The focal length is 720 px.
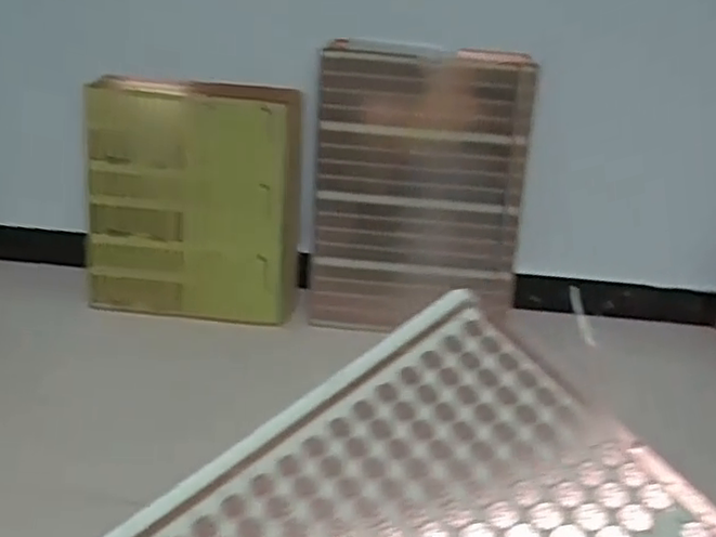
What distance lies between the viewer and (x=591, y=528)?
307mm

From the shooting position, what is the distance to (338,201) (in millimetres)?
1531

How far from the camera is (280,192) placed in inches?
60.00

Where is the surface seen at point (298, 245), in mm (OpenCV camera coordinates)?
(-128, -50, 1564)

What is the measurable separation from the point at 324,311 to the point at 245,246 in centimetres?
22.3

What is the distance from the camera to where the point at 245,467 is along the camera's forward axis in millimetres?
334

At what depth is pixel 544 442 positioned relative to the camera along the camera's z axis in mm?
335

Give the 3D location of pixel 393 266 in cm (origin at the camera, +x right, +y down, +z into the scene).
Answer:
(7.7, -0.3, 154.9)

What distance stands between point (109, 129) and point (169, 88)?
0.15 m

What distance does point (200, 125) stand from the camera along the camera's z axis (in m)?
1.50

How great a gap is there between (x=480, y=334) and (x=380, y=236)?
3.859 ft

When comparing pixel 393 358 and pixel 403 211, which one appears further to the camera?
pixel 403 211

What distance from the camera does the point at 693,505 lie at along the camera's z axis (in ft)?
1.01

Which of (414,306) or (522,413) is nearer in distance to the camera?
(522,413)

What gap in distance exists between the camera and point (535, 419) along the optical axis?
0.34 meters

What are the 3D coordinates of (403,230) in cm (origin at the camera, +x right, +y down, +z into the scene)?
(9.8, -8.2, 153.6)

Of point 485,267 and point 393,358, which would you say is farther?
point 485,267

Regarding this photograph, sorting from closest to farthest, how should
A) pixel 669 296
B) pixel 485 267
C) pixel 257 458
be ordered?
1. pixel 257 458
2. pixel 485 267
3. pixel 669 296

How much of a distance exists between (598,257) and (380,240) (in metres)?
0.63

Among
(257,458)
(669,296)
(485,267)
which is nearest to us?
(257,458)

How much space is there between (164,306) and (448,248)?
0.63 meters

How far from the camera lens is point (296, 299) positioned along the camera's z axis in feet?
5.18

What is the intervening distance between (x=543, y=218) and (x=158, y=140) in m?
0.99
